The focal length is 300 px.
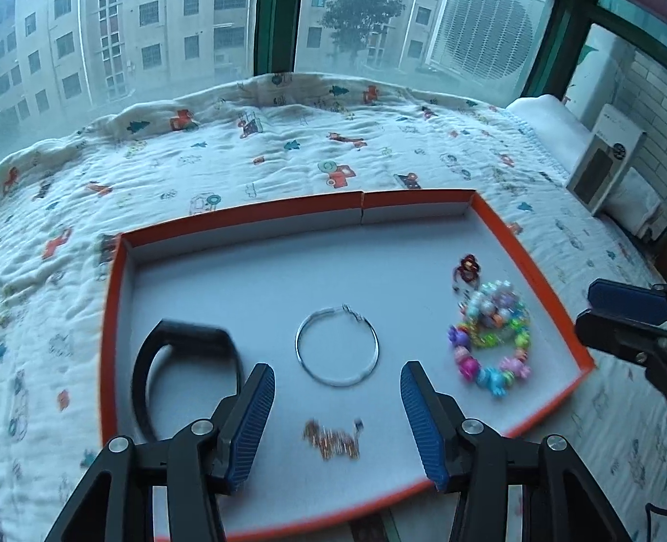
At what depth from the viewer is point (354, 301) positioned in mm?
193

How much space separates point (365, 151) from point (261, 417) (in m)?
0.296

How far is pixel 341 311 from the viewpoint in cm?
18.7

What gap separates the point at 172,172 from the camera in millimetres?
260

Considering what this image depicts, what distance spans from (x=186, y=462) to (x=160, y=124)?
1.263ft

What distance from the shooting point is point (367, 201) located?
0.227m

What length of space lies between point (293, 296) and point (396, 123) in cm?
31.6

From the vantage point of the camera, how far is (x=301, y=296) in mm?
190

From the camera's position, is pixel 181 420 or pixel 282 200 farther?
pixel 282 200

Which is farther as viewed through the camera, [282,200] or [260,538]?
[282,200]

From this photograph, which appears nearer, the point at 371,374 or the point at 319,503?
the point at 319,503

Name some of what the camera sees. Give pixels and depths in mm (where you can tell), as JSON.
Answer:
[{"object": "thin silver hoop", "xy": [336, 347]}, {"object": "quilt", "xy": [287, 147], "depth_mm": 303}, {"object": "black band", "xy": [180, 337]}, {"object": "shallow orange-rimmed tray", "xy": [532, 264], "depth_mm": 202}]

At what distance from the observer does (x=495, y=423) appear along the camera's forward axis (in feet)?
0.483

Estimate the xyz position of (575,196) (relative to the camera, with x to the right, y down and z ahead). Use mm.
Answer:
(393, -130, 362)

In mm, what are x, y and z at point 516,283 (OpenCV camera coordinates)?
(154, 9, 219)

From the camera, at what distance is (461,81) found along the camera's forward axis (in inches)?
18.72

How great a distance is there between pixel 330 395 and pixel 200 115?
360mm

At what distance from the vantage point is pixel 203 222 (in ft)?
0.634
